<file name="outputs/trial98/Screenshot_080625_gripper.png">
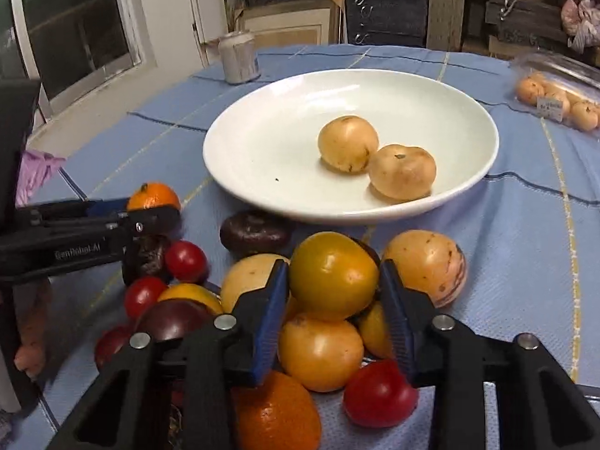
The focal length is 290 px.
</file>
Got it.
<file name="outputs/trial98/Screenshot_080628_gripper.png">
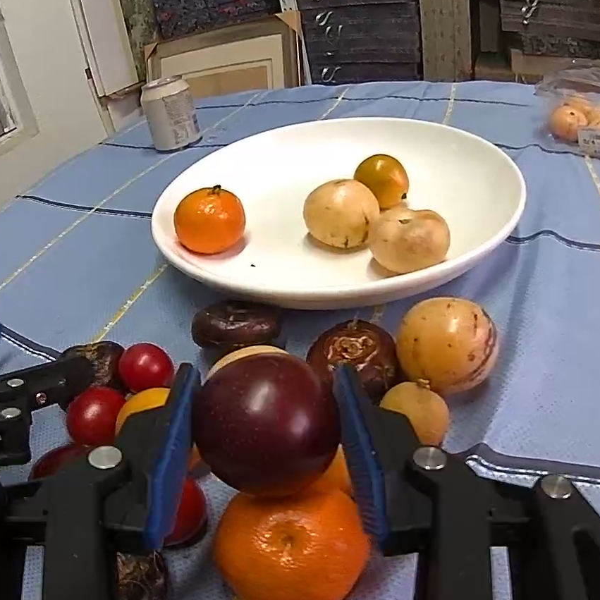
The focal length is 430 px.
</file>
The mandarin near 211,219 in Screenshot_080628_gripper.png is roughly 0.047 m across.
